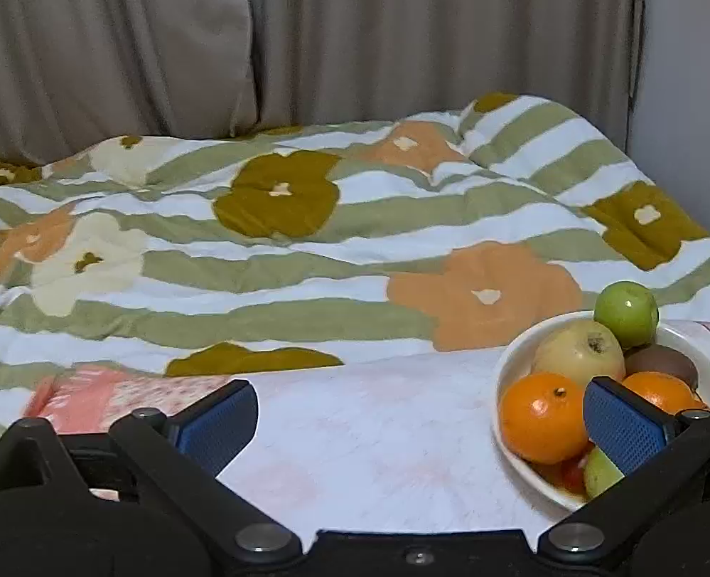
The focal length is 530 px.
The white bowl at (709, 375) is how far from the camera? Give it in cm. 35
Depth estimate for the green apple at (626, 315), please. Give it in cm. 37
What's the depth of the yellow apple at (578, 353) in this frame? Give it in cm. 34
Checking: how far is the yellow apple at (578, 353) from the green apple at (626, 315)? Give it in cm. 6
What is the depth value of the striped flowered quilt at (286, 240)? Give it in cm. 94
At what distance from the camera does the pale cloth at (371, 432) appear? Give it in cm. 39
What is the depth value of the point at (541, 447)? Give it in cm. 30
